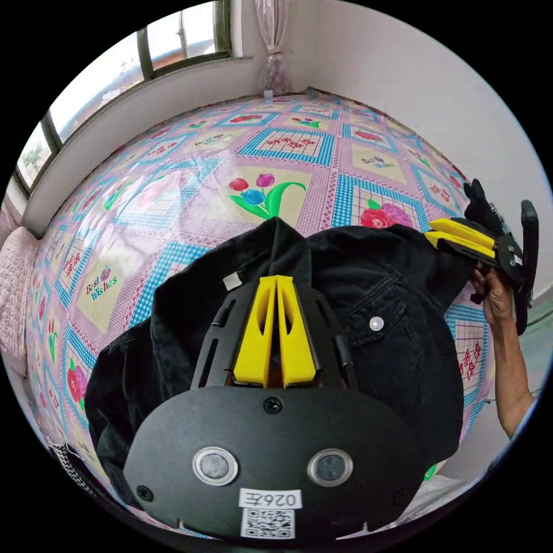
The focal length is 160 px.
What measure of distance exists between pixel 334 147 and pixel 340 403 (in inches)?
22.41

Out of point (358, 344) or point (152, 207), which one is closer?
point (358, 344)

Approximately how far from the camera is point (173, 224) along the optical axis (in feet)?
0.875

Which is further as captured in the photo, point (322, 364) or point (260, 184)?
point (260, 184)

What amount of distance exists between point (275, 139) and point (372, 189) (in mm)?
324

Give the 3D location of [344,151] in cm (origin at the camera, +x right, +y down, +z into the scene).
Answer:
(19.1, -38.8, 36.7)

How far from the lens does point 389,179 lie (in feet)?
1.075

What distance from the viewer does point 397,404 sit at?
0.146 meters

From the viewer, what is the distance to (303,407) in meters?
0.046

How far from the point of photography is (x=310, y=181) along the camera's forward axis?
0.994 feet

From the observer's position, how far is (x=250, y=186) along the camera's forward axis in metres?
0.294

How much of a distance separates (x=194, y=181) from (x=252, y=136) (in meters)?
0.272

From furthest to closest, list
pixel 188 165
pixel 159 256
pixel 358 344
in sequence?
pixel 188 165 → pixel 159 256 → pixel 358 344

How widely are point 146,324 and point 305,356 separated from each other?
23.4 cm

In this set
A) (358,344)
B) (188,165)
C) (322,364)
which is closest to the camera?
(322,364)

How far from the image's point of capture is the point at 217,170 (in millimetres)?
323

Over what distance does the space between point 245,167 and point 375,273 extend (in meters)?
0.356

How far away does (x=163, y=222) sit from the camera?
10.69 inches

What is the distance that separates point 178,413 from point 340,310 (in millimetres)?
189

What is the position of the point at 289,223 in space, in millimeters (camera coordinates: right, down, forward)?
(16, -98, 261)

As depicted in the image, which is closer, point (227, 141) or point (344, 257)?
point (344, 257)

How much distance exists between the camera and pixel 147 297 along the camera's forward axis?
216 mm

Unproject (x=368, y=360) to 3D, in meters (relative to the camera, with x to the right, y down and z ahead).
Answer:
(0.110, 0.097, 0.171)
